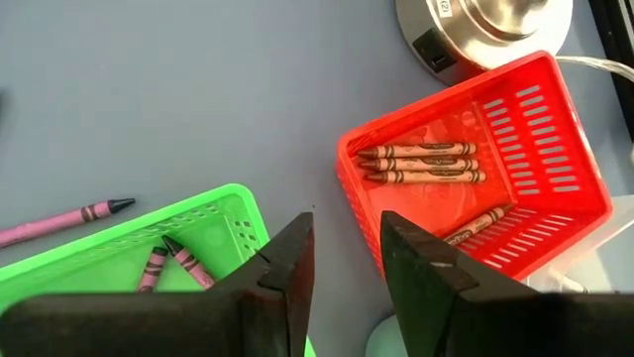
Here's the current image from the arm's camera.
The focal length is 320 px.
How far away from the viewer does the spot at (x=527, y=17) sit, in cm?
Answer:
The depth is 20.5cm.
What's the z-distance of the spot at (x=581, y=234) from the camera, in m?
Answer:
0.190m.
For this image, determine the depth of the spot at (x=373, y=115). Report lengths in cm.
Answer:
22.3cm or so.
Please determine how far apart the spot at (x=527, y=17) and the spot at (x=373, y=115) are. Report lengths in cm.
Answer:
~11.5cm
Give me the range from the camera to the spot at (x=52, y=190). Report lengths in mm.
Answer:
Its depth is about 172mm.
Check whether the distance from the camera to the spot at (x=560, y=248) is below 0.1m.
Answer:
no
